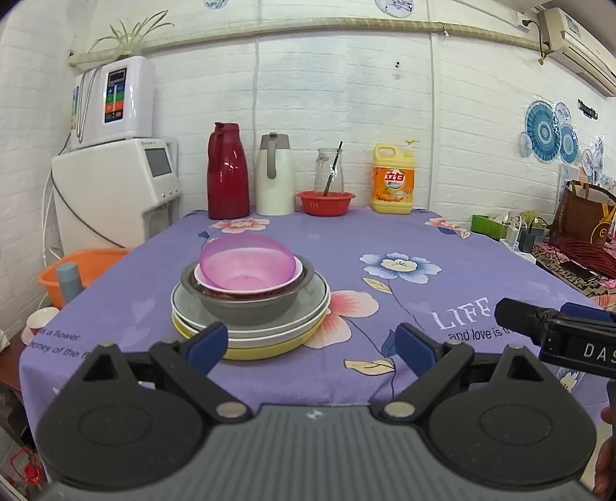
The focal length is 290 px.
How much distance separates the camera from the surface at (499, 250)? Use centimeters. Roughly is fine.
about 57 centimeters
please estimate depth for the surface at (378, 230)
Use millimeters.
about 724 millimeters
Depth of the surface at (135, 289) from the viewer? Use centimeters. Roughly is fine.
about 37 centimeters
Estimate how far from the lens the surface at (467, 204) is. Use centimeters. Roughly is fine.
about 108 centimeters
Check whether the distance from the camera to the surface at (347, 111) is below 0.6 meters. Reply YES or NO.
NO
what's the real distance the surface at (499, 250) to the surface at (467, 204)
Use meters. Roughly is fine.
about 0.59 meters
